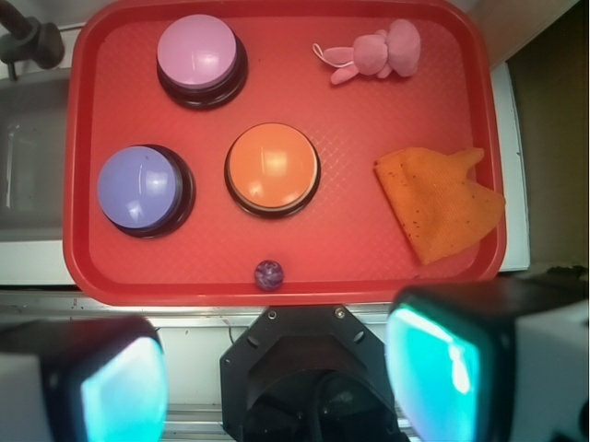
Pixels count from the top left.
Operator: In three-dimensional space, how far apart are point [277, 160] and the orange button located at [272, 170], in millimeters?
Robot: 9 mm.
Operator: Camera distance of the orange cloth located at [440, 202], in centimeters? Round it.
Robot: 26 cm.
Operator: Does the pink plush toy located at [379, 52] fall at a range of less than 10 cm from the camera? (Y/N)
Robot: N.
